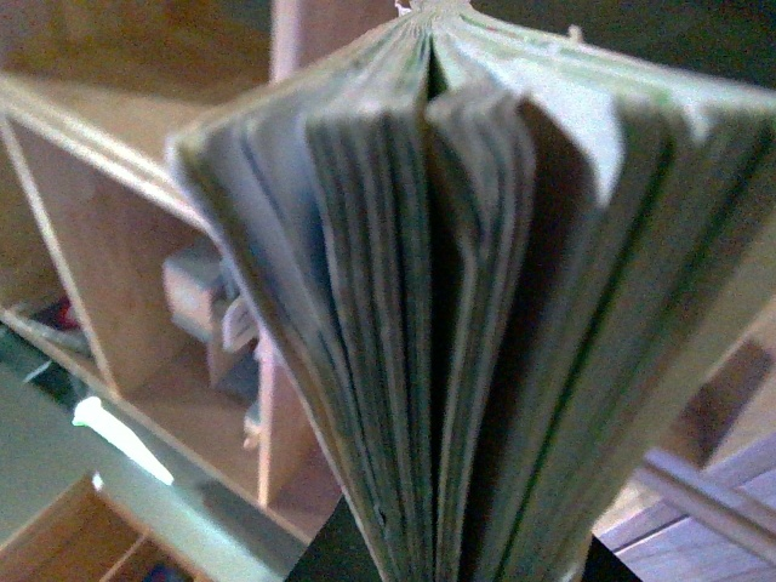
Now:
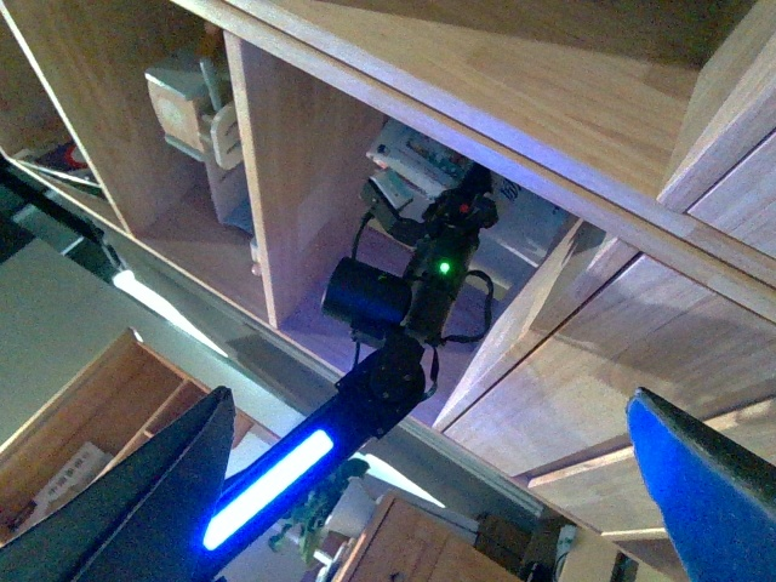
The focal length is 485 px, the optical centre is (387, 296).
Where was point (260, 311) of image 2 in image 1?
[249, 484]
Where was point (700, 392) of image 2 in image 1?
out of view
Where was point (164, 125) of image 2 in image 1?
[173, 305]
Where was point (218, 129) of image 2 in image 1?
[232, 316]
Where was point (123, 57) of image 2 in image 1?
[140, 238]
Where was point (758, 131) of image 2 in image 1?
out of view
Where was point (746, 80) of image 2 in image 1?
out of view
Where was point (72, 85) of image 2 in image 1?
[87, 266]
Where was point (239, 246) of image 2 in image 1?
[231, 411]
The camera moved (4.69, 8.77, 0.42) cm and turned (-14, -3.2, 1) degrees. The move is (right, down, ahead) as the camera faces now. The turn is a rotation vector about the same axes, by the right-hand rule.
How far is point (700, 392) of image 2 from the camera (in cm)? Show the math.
In image 1: out of view, so can't triangulate
Estimated depth ≈ 40.2 cm
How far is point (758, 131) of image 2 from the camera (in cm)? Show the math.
In image 1: out of view, so can't triangulate
Estimated depth ≈ 23.3 cm
